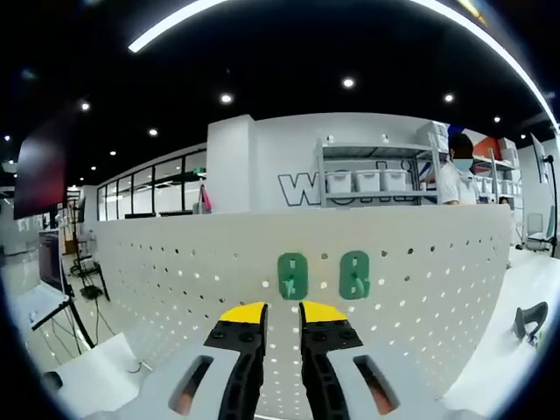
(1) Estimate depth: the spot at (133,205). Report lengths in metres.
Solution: ~3.78 m
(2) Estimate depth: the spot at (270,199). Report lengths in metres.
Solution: ~2.58 m
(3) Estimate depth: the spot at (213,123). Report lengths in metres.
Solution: ~2.47 m
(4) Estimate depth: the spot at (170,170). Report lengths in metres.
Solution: ~3.45 m
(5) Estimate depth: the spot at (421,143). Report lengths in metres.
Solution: ~2.03 m
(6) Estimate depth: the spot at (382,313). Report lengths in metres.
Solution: ~0.14 m
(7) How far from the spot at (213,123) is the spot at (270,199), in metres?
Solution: ~1.51 m
